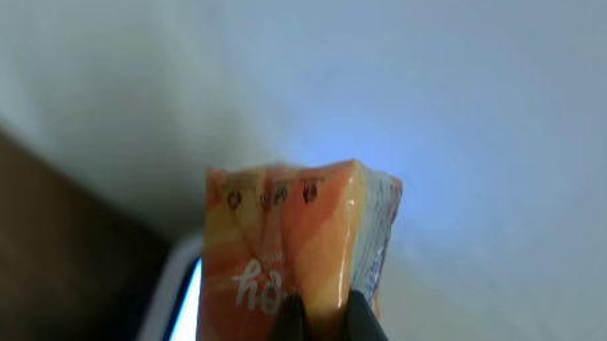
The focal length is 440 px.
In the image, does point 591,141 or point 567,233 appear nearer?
point 591,141

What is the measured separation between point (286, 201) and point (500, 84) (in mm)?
135

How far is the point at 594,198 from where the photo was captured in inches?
8.59

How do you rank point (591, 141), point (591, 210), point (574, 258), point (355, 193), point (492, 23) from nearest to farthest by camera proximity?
point (355, 193), point (492, 23), point (591, 141), point (591, 210), point (574, 258)

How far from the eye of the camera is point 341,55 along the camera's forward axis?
0.194 m

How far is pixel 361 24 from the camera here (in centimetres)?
18.3

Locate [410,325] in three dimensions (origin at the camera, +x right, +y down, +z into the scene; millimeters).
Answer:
(78, 113, 314)

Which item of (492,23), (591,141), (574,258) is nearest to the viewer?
(492,23)

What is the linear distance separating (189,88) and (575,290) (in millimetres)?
258

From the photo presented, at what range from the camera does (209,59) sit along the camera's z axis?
0.205 metres

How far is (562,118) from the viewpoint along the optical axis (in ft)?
0.637

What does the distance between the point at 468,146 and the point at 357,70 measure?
0.224ft

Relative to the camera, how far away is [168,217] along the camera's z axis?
0.286 m

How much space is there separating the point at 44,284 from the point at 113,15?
157 millimetres

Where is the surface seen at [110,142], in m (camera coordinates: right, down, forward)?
(-0.110, -0.016, 0.250)

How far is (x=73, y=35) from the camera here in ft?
0.688

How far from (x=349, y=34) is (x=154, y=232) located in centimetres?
19.7

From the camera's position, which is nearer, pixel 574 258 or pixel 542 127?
pixel 542 127

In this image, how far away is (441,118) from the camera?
20.5 cm

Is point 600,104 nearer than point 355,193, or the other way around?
point 355,193

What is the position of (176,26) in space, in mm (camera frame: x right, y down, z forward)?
(-57, -65, 198)

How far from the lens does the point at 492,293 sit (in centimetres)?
27.7

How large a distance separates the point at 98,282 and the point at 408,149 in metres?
0.204
